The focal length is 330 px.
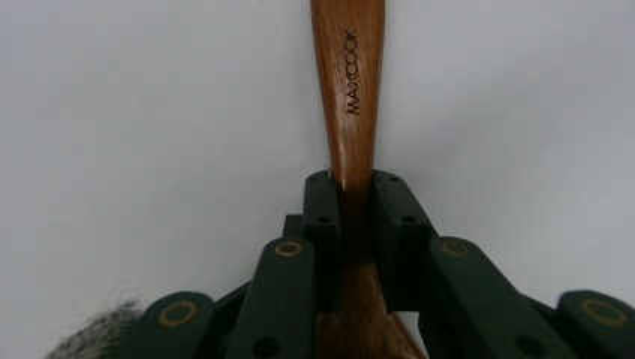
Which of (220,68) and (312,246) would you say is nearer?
(312,246)

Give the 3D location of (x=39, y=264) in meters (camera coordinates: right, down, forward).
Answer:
(-0.097, 0.030, 0.113)

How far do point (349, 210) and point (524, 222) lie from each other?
65mm

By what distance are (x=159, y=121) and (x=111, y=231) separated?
0.042 meters

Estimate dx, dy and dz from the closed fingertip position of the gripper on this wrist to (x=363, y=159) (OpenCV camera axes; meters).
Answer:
(0.003, -0.013, -0.021)

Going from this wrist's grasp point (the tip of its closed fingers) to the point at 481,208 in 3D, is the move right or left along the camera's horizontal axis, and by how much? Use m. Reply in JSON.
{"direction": "right", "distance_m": 0.047}

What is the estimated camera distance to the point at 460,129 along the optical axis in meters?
0.111

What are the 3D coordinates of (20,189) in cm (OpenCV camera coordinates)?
(-10.4, 0.3, 11.3)

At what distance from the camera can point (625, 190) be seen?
11.0 centimetres

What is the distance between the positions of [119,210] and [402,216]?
96 mm

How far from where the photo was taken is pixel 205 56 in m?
0.111

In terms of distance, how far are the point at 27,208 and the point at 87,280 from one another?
0.033 meters

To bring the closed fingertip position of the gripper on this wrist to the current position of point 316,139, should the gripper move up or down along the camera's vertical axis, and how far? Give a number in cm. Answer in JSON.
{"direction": "up", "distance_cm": 2.0}

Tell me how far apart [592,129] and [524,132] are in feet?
0.075

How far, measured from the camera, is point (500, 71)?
0.111 m

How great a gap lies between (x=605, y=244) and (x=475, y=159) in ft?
0.176

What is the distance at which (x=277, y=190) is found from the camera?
112 millimetres

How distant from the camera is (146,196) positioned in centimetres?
11.2

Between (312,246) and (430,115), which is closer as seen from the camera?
(312,246)

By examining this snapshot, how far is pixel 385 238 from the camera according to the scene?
83 millimetres

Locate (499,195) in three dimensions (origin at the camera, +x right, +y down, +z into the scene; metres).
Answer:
(0.063, 0.005, 0.111)

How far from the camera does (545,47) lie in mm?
110

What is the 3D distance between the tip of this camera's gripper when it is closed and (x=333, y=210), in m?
0.033

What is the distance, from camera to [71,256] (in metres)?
0.113

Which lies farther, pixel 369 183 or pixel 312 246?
pixel 369 183
